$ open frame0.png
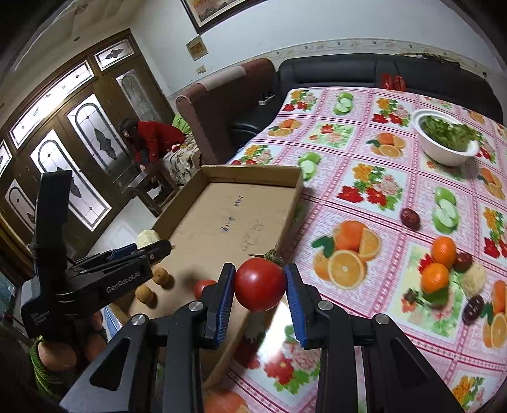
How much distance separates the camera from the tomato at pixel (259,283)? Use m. 0.101 metres
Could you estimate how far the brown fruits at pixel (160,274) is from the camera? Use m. 0.236 metres
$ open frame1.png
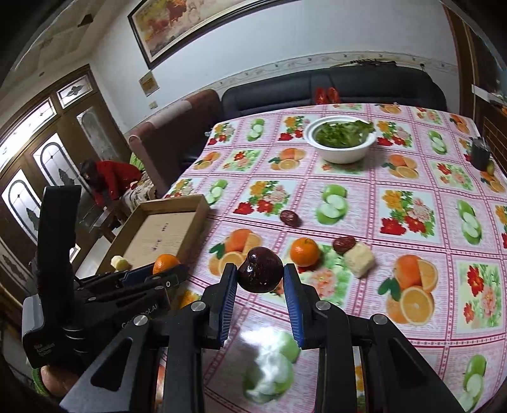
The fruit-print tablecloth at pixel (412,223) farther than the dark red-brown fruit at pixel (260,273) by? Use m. 0.099 metres
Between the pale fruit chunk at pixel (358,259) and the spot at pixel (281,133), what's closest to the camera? The pale fruit chunk at pixel (358,259)
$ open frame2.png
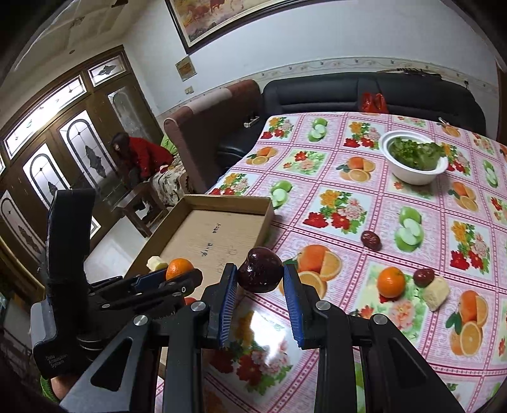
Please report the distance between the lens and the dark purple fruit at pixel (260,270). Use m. 0.122 metres
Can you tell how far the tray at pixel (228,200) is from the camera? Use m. 0.357 metres
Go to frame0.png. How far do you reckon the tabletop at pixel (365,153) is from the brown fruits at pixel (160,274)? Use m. 0.388 metres
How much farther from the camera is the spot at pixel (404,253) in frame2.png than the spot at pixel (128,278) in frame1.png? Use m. 0.046 metres
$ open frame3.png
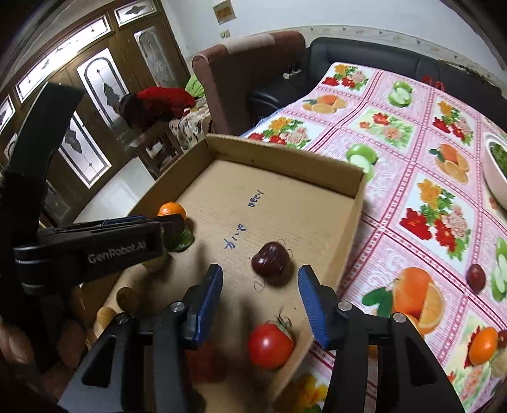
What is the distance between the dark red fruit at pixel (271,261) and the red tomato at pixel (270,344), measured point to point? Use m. 0.060 metres
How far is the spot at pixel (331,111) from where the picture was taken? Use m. 0.288 metres
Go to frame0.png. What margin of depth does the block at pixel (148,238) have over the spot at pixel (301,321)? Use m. 0.131 metres
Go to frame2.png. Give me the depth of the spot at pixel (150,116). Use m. 2.629 metres
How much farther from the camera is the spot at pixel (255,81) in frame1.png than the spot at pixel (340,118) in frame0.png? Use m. 1.045 metres
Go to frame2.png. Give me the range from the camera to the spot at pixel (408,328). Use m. 0.146 metres
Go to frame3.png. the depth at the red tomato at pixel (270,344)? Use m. 0.100 metres
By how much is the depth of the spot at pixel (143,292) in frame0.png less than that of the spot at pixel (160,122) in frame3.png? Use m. 1.321 metres
